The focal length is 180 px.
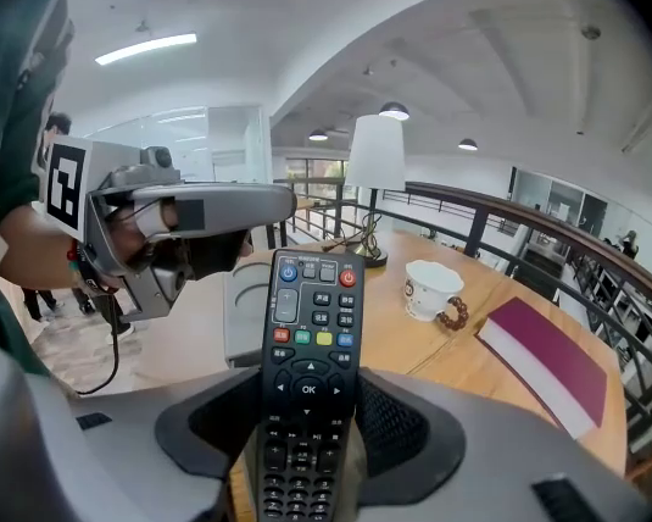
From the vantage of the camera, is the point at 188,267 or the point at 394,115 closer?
the point at 188,267

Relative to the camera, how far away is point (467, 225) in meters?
5.397

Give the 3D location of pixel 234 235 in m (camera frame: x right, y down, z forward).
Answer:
(-0.084, -0.024, 0.157)

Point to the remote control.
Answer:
[307,393]

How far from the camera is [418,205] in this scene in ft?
22.577

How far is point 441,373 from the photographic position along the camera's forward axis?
0.753 feet

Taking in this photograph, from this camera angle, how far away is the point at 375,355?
26.3 centimetres

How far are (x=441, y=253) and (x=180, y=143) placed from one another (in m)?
3.913

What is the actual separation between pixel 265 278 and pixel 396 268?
37.4 cm

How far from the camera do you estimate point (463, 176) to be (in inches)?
206.30

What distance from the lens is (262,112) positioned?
9.024 ft

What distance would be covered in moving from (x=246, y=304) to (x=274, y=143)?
6708 mm

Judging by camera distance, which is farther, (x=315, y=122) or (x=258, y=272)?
(x=315, y=122)

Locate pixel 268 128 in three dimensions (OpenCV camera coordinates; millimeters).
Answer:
(-997, -2460, 2925)

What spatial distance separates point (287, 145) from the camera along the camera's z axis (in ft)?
18.753

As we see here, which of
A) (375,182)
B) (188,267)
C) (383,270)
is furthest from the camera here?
(383,270)

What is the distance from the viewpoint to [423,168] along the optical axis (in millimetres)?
6380

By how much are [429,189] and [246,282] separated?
110.4 cm
